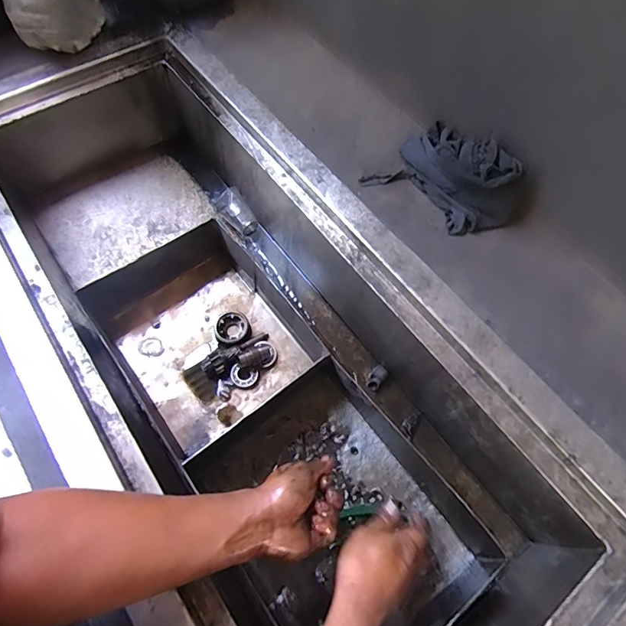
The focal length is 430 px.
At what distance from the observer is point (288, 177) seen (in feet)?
2.373

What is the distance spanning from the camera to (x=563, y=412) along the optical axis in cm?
55.0

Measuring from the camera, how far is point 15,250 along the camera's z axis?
0.644 m

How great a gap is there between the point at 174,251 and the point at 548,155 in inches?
23.58

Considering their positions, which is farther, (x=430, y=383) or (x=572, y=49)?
(x=430, y=383)

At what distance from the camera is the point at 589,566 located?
1.685 feet

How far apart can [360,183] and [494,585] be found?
24.74 inches

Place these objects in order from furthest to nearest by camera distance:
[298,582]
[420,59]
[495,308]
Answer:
[298,582] → [420,59] → [495,308]

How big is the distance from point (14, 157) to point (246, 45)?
1.672 ft

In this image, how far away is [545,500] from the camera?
0.571 m

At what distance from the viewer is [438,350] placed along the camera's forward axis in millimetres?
607

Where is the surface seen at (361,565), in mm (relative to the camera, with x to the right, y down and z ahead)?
(54, 284, 500)

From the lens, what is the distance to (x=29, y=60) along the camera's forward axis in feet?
2.506

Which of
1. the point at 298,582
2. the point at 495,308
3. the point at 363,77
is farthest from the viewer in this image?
the point at 298,582

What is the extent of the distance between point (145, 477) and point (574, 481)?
52.2cm

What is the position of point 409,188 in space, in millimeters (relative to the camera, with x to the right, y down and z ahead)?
(155, -201, 681)

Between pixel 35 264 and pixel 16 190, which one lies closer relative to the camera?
pixel 35 264

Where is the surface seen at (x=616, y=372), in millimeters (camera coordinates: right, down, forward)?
(387, 74, 565)

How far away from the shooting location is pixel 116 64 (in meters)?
0.812

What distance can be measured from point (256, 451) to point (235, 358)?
154 millimetres

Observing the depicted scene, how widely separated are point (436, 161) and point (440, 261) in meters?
0.157

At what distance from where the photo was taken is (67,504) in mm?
358
